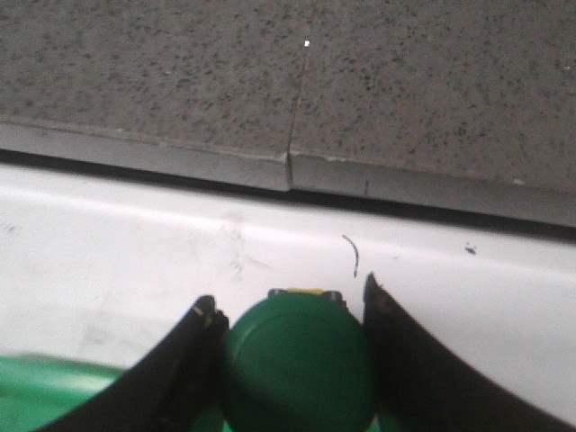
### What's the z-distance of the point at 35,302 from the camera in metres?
about 0.269 metres

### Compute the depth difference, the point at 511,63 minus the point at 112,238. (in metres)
about -0.079 metres

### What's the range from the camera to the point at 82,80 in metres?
about 0.208 metres

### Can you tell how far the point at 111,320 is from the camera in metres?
about 0.264 metres

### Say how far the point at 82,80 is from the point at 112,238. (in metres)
about 0.108 metres

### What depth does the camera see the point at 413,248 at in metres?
about 0.273 metres

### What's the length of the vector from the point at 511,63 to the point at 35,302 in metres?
about 0.289 metres

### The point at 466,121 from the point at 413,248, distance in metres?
about 0.100 metres

